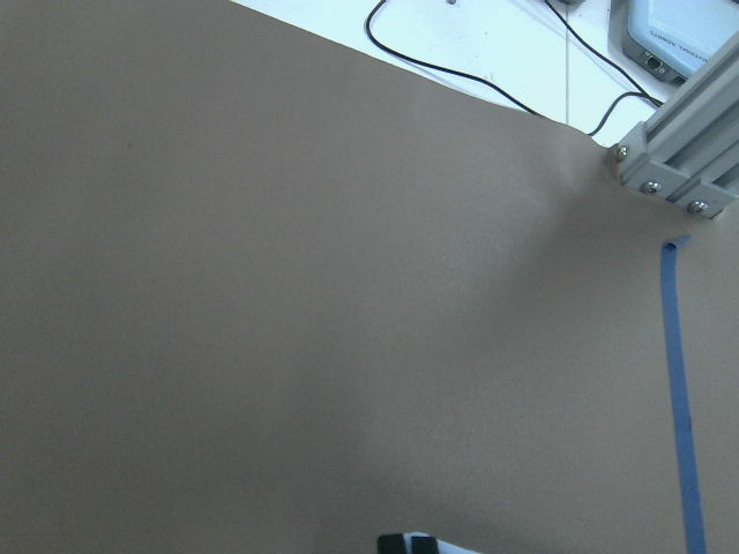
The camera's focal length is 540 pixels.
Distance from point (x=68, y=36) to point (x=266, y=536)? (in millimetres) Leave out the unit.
241

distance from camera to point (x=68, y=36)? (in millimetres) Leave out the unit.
254

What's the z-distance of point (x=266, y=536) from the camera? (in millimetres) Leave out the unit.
180

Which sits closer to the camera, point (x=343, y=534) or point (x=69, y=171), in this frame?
point (x=343, y=534)

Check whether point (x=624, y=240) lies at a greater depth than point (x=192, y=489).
Yes.

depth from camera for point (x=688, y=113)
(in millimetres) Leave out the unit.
274

